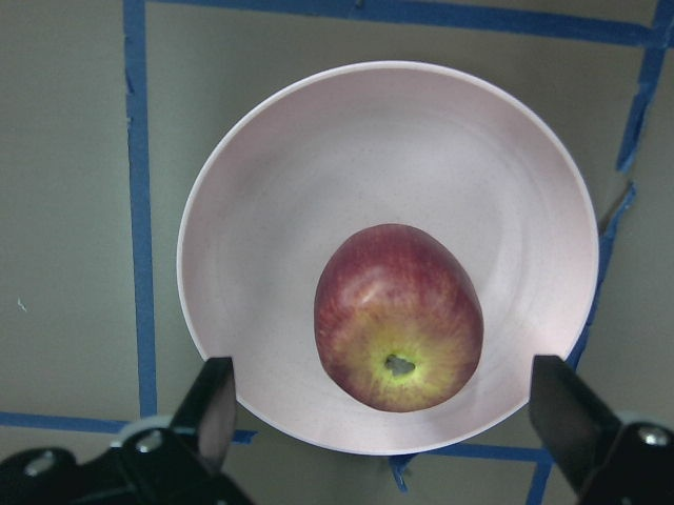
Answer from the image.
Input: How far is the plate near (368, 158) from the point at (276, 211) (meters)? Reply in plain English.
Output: The distance from the plate near (368, 158) to the point at (276, 211) is 0.052 m.
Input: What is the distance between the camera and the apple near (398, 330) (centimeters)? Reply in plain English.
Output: Relative to the camera, the apple near (398, 330) sits at a depth of 18.3 cm.
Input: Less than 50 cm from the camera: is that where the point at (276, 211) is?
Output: yes
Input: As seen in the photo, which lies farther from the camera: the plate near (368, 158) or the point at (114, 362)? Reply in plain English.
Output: Checking the plate near (368, 158) against the point at (114, 362), the farther from the camera turns out to be the point at (114, 362).
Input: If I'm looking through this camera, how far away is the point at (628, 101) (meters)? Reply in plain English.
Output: The camera sees the point at (628, 101) at a depth of 0.232 m.
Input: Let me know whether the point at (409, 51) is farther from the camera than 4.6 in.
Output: yes
